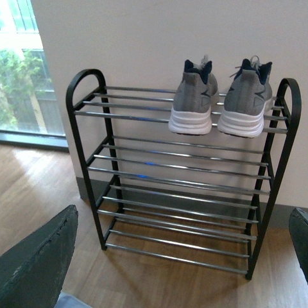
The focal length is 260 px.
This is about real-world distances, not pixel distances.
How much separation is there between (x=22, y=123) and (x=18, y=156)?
0.22m

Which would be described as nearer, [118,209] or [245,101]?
[245,101]

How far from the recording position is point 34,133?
4.904 ft

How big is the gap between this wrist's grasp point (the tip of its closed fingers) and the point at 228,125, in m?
0.40

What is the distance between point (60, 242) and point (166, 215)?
0.87 metres

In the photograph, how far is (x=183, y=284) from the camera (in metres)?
0.74

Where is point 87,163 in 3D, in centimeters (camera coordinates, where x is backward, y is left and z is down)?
(-66.9, 17.1, 2.4)

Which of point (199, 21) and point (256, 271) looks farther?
point (256, 271)

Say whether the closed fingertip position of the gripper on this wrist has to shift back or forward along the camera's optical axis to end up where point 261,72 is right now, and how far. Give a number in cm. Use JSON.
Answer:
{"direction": "forward", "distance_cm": 35.5}

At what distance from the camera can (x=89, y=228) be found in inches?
36.93

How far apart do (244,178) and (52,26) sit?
0.67m

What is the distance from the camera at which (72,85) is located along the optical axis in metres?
0.53

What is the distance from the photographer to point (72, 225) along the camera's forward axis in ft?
0.30

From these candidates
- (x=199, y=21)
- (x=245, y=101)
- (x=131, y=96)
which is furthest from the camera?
(x=131, y=96)

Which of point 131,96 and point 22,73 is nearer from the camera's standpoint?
point 131,96

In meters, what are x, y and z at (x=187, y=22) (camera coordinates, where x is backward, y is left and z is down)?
(-0.553, -0.073, -0.287)

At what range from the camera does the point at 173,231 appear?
89.9 cm

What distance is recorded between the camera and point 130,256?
0.83 meters

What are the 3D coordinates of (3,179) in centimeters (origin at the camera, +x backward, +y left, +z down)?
(-121.0, 70.2, 11.9)

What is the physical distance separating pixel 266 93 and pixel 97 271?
69.5cm

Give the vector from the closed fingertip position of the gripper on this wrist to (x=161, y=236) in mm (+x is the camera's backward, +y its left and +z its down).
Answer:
(-784, -17, 265)

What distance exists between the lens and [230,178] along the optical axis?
0.79 metres

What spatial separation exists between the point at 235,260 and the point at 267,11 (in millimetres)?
684

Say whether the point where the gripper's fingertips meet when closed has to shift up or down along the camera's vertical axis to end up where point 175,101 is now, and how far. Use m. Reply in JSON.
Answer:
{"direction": "up", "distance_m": 0.126}

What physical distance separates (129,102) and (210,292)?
58.4 cm

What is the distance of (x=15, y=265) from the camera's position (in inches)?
2.65

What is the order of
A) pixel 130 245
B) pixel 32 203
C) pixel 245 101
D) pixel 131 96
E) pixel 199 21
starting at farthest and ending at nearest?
1. pixel 32 203
2. pixel 130 245
3. pixel 131 96
4. pixel 199 21
5. pixel 245 101
